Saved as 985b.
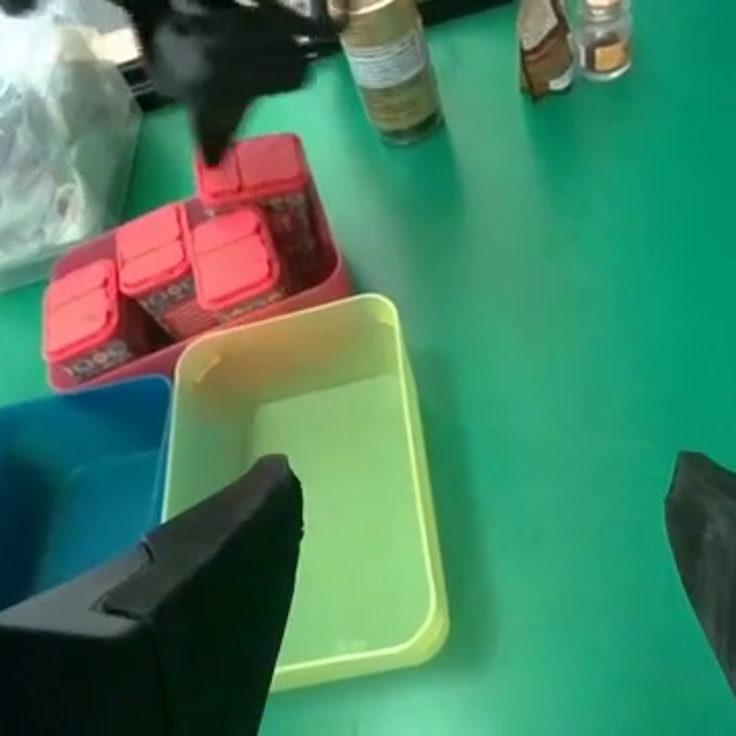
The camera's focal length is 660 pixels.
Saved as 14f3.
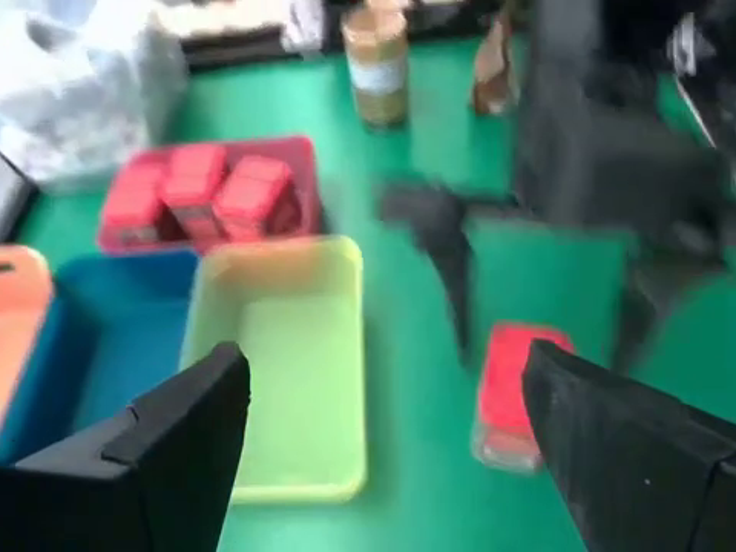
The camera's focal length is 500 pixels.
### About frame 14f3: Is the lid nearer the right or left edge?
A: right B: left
A

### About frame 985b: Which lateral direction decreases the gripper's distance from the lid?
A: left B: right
A

